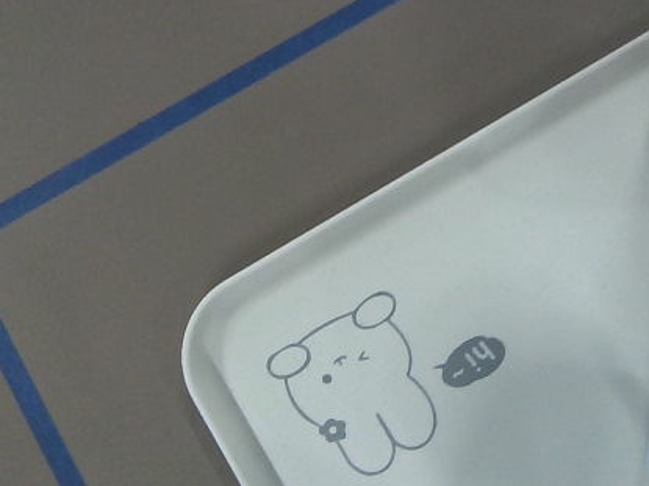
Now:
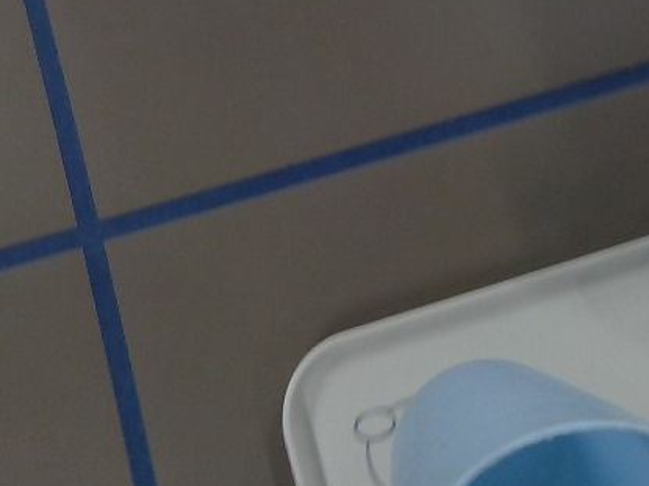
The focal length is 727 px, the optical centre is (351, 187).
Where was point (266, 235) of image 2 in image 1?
[132, 198]
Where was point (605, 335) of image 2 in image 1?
[511, 212]
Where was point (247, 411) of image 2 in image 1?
[156, 384]
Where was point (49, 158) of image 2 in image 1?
out of view
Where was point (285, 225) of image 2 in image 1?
[149, 183]
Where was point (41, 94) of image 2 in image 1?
out of view
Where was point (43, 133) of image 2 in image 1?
out of view
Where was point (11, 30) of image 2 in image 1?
out of view
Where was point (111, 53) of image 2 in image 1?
out of view
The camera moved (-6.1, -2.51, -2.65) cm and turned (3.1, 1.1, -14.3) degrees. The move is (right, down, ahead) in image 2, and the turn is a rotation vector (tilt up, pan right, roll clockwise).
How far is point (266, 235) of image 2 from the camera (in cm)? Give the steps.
In image 1: (132, 198)
Lens distortion: small
Without the rotation = (132, 198) rotated by (-3.1, -1.1, 14.3) degrees = (116, 181)
Shift in x = 116 − 266 = -150 px
Pixels from centre = 116 − 351 = -235 px
Depth = (focal length × move right − pixels from centre × move ahead) / shift = (727 × (-6.1) − (-235) × (-2.65)) / (-150) = (-4434.7 − 622.75) / (-150) = -5057.45 / (-150) = 33.7 cm
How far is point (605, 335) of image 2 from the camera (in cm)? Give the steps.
In image 1: (511, 212)
Lens distortion: small
Without the rotation = (511, 212) rotated by (-3.1, -1.1, 14.3) degrees = (481, 288)
Shift in x = 481 − 605 = -124 px
Pixels from centre = 481 − 351 = 130 px
Depth = (focal length × move right − pixels from centre × move ahead) / shift = (727 × (-6.1) − 130 × (-2.65)) / (-124) = (-4434.7 − (-344.5)) / (-124) = -4090.2 / (-124) = 33.0 cm
